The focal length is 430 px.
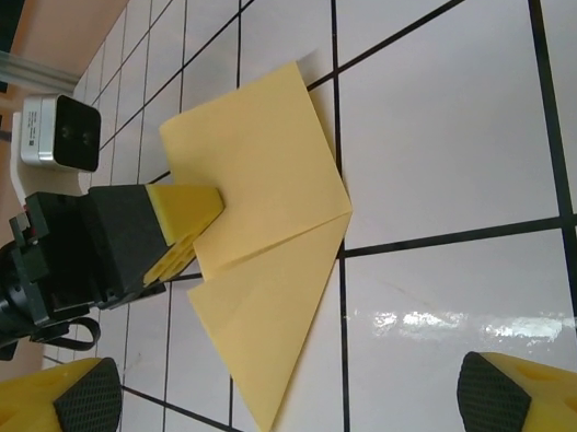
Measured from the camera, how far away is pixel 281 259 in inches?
9.32

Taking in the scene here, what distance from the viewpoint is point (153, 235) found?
224 millimetres

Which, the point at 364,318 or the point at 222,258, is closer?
the point at 364,318

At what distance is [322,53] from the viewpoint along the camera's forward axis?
0.249 meters

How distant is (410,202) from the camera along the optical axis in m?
0.187

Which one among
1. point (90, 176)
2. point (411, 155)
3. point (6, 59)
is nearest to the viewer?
point (411, 155)

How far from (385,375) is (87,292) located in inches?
6.26

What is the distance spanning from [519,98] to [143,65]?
1.487ft

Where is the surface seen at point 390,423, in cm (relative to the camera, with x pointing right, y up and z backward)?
(4.3, -8.7, -18.0)

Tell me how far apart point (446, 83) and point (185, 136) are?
155 millimetres

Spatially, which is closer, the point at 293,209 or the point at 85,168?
the point at 293,209

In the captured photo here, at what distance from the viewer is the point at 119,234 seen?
225 mm

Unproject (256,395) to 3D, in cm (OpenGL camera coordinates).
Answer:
(-1.8, -10.0, -23.9)

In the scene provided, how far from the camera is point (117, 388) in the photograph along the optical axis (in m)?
0.092

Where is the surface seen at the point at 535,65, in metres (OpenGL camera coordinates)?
(0.088, 0.054, -0.154)

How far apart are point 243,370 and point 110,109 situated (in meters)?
0.483

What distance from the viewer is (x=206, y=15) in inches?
15.09

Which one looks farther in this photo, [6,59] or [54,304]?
[6,59]

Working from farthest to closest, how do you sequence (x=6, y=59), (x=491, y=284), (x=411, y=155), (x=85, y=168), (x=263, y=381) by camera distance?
(x=6, y=59) → (x=85, y=168) → (x=263, y=381) → (x=411, y=155) → (x=491, y=284)

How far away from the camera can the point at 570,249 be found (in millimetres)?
138

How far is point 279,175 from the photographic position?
241 mm

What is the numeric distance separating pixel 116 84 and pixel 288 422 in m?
0.518

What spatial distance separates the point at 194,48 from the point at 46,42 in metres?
0.513
